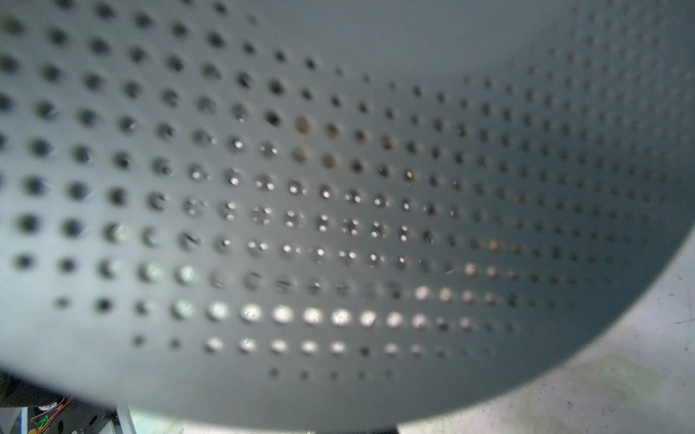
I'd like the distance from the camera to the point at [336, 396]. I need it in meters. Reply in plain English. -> About 0.058m from the camera.
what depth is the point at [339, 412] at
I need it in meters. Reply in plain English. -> That's 0.058m.
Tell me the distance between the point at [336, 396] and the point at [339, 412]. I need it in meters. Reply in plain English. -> Around 0.004m, point to point.
